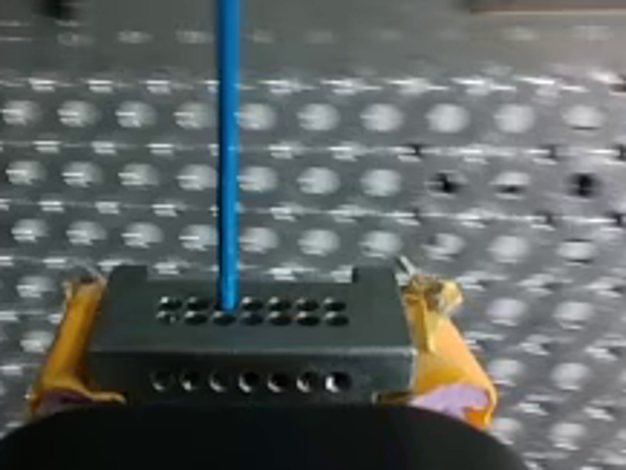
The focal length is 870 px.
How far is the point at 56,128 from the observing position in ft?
0.953

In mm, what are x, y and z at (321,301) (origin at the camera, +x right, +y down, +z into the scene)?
(1, 9, 120)

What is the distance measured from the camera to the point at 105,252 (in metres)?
0.297

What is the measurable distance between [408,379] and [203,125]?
187 mm

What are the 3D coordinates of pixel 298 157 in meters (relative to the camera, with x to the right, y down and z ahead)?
(-0.005, -0.025, 0.284)

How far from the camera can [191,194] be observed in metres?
0.290

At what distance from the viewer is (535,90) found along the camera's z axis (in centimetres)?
27.3

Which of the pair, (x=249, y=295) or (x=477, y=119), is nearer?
(x=249, y=295)

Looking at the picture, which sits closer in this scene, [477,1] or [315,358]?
[315,358]

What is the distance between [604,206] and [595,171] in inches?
0.51

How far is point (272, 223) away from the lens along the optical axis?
0.289 m

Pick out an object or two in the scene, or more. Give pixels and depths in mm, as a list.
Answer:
- connector (246, 324): 115 mm

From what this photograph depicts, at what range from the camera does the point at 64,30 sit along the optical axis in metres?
0.284

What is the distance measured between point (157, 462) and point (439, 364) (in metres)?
0.051

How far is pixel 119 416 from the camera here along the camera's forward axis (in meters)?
0.085

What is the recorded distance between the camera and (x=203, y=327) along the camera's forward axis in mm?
114
